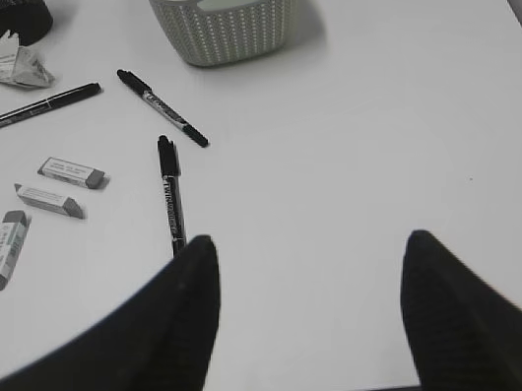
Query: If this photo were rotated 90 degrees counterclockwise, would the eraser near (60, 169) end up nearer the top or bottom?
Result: Bottom
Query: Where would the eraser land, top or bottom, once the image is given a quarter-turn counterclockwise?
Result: Bottom
